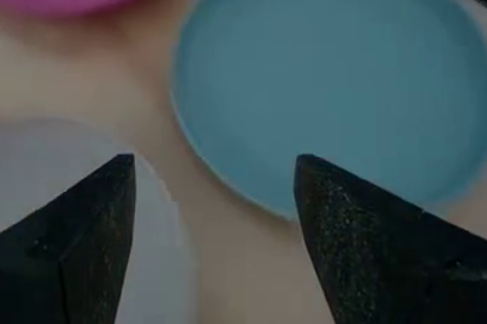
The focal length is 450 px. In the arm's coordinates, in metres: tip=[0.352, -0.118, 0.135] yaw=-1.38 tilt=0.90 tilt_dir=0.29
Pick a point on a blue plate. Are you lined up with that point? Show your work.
Blue plate: at (336, 68)
Spot straight below the gripper: (238, 280)
Gap right in the picture ≈ 0.069 m
Gap up in the picture ≈ 0.123 m
Picture right, in the arm's axes = (cos(yaw), sin(yaw)) = (cos(-1.38), sin(-1.38)) = (0.190, -0.982)
Picture up, in the arm's axes = (-sin(yaw), cos(yaw)) = (0.982, 0.190)
Move = gap right × picture right + gap up × picture up = 0.069 × (0.190, -0.982) + 0.123 × (0.982, 0.190) = (0.134, -0.044) m
New position = tip + move = (0.352, -0.118) + (0.134, -0.044) = (0.486, -0.162) m
Distance to move = √(0.134² + (-0.044)²) = 0.141 m
Lined up (within 0.02 m)? 0.141 ≥ 0.02, so no
